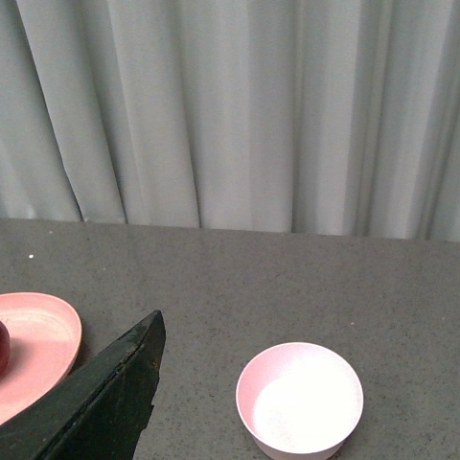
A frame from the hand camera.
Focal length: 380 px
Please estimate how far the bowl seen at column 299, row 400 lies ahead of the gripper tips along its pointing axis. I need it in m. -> 0.191 m.
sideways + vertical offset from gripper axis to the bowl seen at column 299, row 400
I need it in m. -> Right 0.010 m; down 0.291 m.
